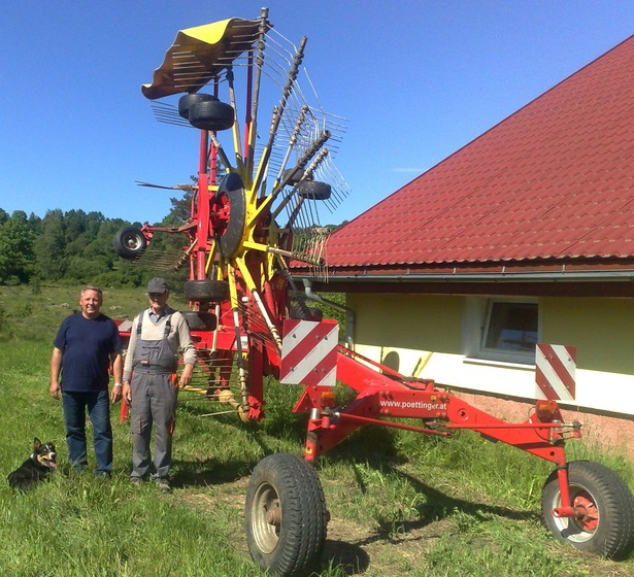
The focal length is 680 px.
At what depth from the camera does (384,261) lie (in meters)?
8.14

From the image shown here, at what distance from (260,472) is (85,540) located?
3.69 feet

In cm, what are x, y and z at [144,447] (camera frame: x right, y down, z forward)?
(-138, 128, 541)

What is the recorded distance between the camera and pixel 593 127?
28.9ft

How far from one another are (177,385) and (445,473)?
8.35 ft

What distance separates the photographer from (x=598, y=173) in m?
7.48

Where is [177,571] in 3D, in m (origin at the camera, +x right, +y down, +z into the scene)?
(-0.75, 1.52, 3.63)

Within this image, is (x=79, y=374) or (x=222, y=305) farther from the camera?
(x=222, y=305)

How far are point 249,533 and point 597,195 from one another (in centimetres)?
510

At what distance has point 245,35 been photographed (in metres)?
6.88

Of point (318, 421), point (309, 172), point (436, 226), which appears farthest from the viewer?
point (436, 226)

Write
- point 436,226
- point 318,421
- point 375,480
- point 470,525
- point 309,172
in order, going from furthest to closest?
point 436,226
point 309,172
point 375,480
point 470,525
point 318,421

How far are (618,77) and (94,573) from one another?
968 cm

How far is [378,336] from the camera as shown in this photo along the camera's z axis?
9.11 m

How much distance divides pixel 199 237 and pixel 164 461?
2.56m

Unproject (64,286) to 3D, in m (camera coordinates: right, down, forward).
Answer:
(-26.27, -0.16, 70.31)

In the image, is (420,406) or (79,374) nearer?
(420,406)

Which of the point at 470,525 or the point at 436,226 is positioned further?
the point at 436,226

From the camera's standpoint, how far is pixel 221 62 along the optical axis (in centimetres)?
718

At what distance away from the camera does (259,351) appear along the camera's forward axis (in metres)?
6.46

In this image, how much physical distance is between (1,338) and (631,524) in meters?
20.6

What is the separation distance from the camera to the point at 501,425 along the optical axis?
14.5ft

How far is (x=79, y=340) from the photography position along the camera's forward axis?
5.52 m
